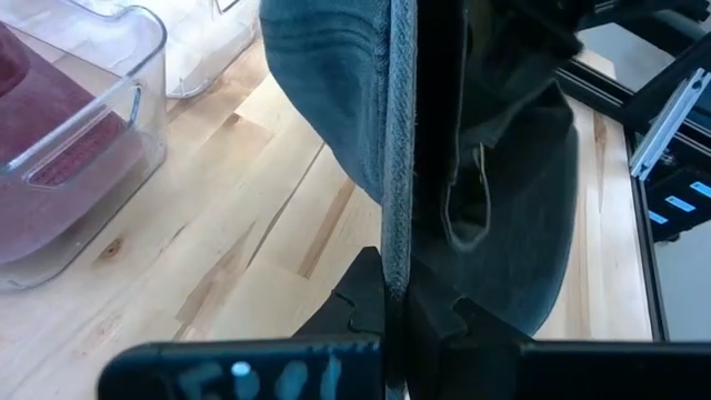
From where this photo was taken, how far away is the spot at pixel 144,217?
roughly 257 mm

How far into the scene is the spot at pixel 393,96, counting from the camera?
roughly 80 mm

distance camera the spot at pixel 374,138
roughly 99 mm

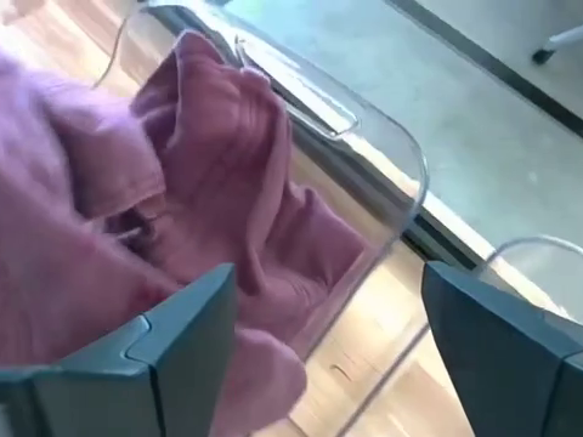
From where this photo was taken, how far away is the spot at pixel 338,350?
roughly 237 mm

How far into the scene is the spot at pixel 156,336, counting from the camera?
roughly 66 mm

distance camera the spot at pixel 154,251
roughly 168 mm

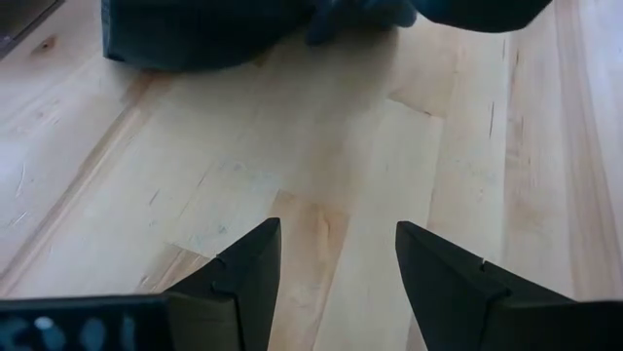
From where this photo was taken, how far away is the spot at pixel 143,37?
roughly 176 mm

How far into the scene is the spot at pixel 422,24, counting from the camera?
roughly 262 mm

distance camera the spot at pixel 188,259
roughly 157 mm

